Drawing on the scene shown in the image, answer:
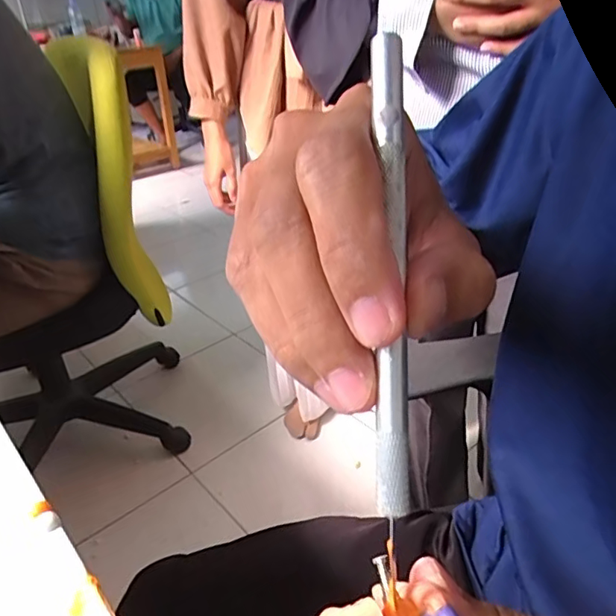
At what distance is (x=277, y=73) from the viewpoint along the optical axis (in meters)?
0.875

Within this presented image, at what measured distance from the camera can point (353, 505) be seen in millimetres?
1135

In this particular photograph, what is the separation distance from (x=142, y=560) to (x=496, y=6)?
42.30 inches

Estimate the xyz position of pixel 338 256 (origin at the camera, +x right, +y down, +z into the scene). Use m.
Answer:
(0.007, -0.012, 0.121)

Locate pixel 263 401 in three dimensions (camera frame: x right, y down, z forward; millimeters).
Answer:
(-116, 245, 1400)

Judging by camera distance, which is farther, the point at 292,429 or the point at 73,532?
the point at 292,429

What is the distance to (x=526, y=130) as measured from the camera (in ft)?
1.023

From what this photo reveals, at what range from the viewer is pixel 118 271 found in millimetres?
1031

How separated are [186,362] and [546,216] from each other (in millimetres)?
1355

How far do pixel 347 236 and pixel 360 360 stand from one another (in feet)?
0.098

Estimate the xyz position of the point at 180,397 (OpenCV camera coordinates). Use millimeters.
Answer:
(-336, 235, 1414)

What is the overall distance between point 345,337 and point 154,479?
3.914 ft

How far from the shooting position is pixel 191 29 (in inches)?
33.69

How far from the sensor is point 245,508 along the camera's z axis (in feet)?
3.786

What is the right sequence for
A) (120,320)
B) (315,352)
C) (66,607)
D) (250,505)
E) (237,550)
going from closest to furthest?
(315,352), (66,607), (237,550), (120,320), (250,505)

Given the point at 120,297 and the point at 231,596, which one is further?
the point at 120,297

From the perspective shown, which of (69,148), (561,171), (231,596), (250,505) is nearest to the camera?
(561,171)

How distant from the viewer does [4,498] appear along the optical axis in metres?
0.223

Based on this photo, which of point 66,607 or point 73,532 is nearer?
point 66,607

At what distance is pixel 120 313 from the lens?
104.1cm

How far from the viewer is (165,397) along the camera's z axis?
140.2cm

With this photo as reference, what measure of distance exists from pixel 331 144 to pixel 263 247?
30mm

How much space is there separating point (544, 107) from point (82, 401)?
129.4 cm
